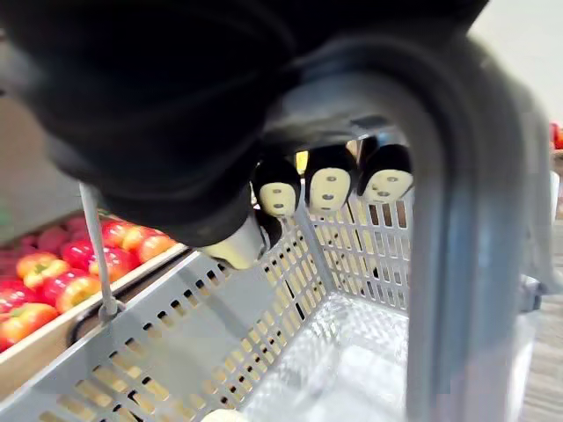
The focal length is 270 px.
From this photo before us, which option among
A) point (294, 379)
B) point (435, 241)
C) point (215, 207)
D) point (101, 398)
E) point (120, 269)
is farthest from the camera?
point (120, 269)

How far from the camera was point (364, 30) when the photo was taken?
0.157 feet

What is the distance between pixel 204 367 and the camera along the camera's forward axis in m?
0.254

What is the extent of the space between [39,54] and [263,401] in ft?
1.093

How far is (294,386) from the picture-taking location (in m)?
0.293

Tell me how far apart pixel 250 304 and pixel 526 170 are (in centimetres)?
27.5

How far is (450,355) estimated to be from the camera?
0.052m

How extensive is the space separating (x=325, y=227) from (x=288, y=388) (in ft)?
0.622

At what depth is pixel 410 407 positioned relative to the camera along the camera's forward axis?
6.0 centimetres

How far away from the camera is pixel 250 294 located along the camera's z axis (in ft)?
0.952

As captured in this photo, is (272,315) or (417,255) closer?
(417,255)

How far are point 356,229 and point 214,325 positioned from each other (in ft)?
0.615

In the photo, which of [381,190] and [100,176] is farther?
[381,190]

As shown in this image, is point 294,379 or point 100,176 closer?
point 100,176

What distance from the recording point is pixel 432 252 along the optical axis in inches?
2.05

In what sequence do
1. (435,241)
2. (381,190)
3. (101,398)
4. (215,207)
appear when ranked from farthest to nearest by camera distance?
(101,398) → (381,190) → (215,207) → (435,241)

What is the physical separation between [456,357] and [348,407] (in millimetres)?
271

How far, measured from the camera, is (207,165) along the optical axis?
62 mm

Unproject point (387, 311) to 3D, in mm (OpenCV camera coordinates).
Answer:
(140, 113, 331)

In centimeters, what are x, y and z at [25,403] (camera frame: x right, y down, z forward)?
(-16.1, 11.8, 16.7)

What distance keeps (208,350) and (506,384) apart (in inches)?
9.90

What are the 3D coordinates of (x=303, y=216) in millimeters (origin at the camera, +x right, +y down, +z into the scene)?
(36, -6, 340)

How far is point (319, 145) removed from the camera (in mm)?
80
